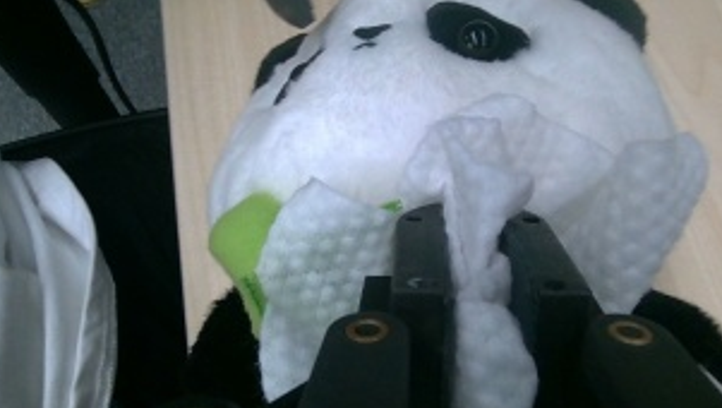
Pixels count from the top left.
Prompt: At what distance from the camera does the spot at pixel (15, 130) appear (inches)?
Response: 42.5 inches

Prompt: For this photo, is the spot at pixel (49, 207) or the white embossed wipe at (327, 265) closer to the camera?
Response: the white embossed wipe at (327, 265)

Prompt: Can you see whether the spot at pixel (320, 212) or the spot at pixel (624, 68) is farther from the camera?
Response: the spot at pixel (624, 68)

